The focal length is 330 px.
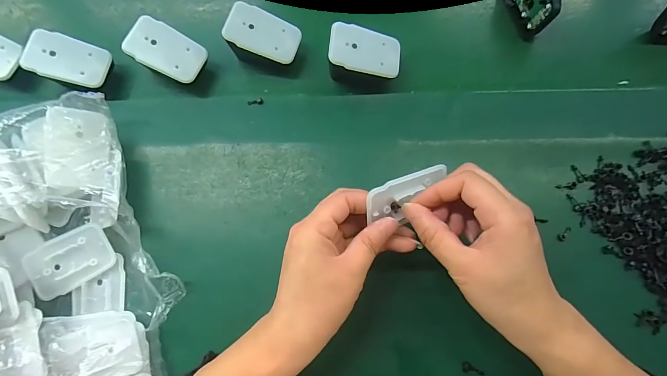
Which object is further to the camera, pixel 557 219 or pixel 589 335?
pixel 557 219

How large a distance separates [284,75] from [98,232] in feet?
0.726

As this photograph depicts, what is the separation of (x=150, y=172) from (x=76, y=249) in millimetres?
85

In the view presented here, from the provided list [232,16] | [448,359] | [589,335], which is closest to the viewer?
[589,335]

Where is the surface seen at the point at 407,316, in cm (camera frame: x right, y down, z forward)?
(6.1, 10.6, 27.3)

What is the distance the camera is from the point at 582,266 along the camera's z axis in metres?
0.281

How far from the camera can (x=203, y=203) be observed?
30.2cm

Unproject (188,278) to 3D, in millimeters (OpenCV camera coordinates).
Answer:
(-125, 78, 286)

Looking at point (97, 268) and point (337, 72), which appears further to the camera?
point (337, 72)

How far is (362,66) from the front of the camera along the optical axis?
0.998 feet

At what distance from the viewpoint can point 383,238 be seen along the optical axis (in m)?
0.236

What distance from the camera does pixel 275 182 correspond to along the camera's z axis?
30.5cm

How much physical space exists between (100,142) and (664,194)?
1.610ft

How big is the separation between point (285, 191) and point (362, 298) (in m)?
0.115

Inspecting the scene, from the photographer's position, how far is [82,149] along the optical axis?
0.917 ft

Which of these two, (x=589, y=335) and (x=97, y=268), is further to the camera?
(x=97, y=268)

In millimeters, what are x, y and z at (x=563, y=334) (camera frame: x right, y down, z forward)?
(137, 87, 197)

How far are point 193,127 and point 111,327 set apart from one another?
18.2 centimetres

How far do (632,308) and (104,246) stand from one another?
44.1 cm

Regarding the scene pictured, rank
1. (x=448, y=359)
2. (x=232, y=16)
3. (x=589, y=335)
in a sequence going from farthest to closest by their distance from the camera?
(x=232, y=16), (x=448, y=359), (x=589, y=335)

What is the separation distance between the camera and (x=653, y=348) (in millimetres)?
262

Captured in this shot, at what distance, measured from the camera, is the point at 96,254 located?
0.923 ft

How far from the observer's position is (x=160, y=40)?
1.020ft
